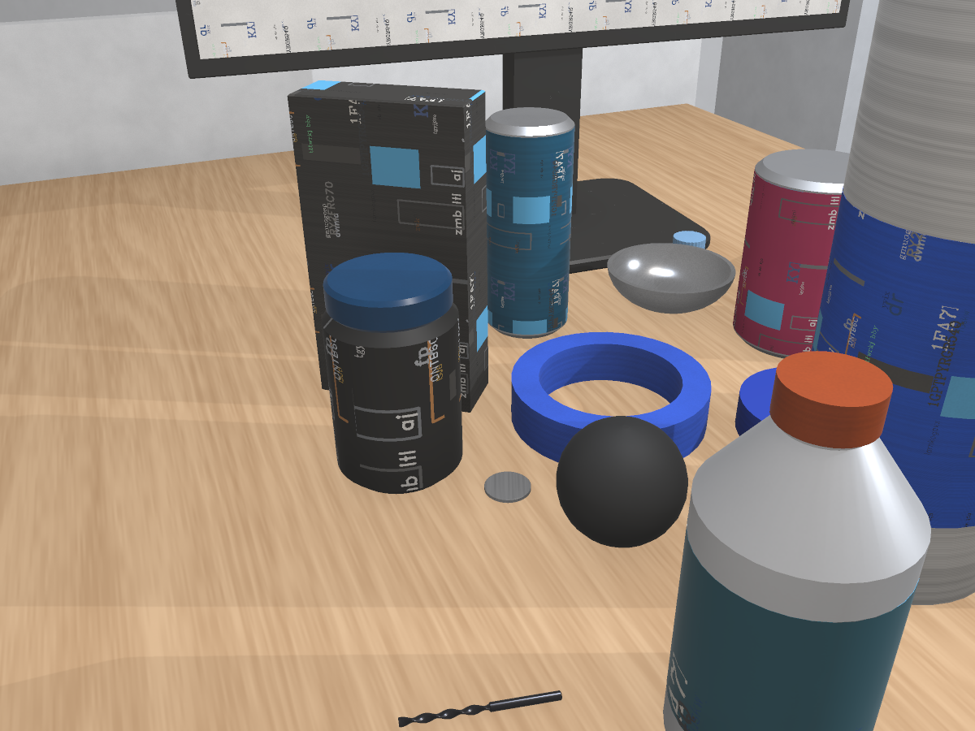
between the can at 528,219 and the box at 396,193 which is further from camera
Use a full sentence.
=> When the can at 528,219 and the box at 396,193 are compared by camera distance, the farther is the can.
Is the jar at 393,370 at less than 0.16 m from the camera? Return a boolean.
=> false
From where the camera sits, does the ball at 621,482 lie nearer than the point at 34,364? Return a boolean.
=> true
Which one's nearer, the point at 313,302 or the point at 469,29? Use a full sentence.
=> Comparing the point at 313,302 and the point at 469,29, the smaller distance from the camera belongs to the point at 313,302.
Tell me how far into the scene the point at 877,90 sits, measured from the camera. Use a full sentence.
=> The distance from the camera to the point at 877,90 is 0.300 m.
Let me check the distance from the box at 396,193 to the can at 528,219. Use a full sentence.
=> The can at 528,219 lies at a distance from the box at 396,193 of about 0.108 m.
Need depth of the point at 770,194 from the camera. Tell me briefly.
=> The scene depth at the point at 770,194 is 0.503 m.
